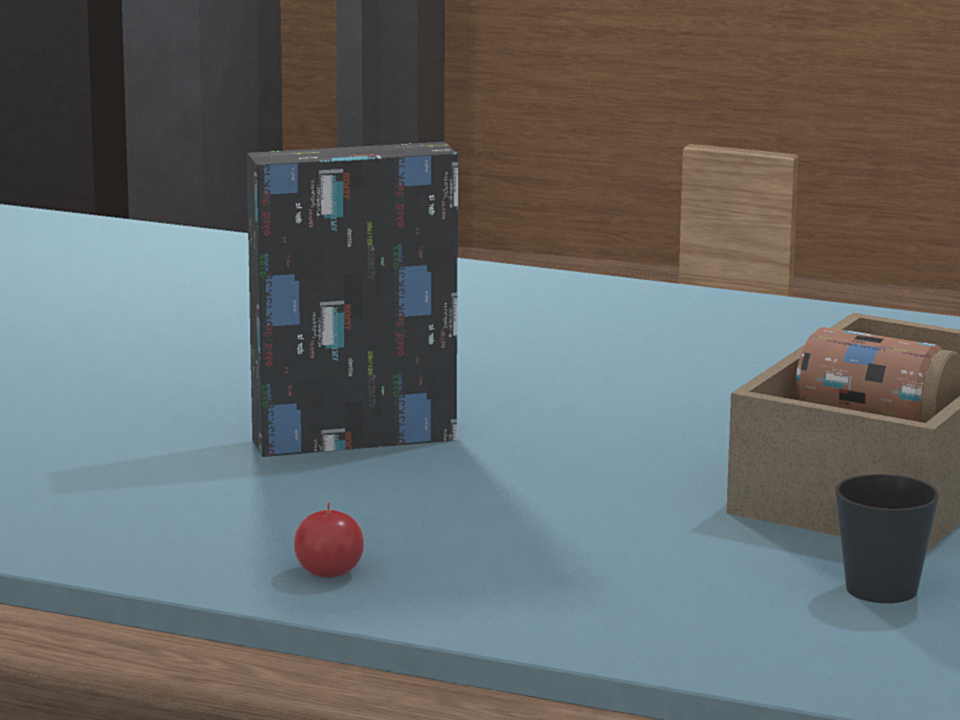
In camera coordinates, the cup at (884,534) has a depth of 2.39 m.
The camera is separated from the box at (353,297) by 2.74 m.
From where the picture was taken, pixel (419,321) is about 2.76 m away.
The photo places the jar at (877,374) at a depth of 2.61 m.
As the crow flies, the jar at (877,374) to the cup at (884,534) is 0.26 m.
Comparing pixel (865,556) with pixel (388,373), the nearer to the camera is pixel (865,556).
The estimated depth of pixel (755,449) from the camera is 2.59 m.
